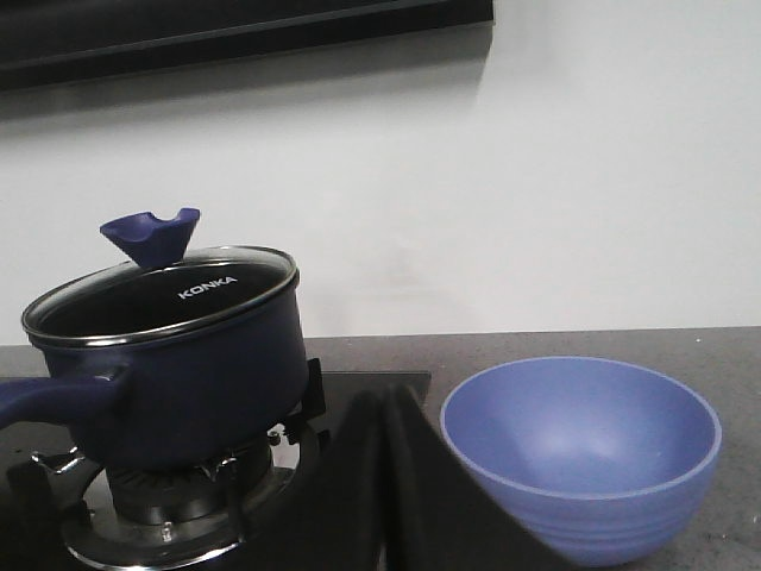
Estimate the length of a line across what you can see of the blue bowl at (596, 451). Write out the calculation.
Actual size ≈ 14.6 cm
Edge pixels: (498, 366), (686, 523)
Size in the image = √((686 − 498)² + (523 − 366)²) = 245 px
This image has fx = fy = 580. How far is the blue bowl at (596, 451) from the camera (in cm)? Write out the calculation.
Depth = focal length × actual size ÷ size in the image = 580 × 14.6 ÷ 245 = 34.6 cm
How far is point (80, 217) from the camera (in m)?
0.687
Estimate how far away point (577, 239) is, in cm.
57.7
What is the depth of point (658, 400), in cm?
35.3
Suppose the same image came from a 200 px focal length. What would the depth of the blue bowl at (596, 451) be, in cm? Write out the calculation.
Depth = focal length × actual size ÷ size in the image = 200 × 14.6 ÷ 245 = 11.9 cm
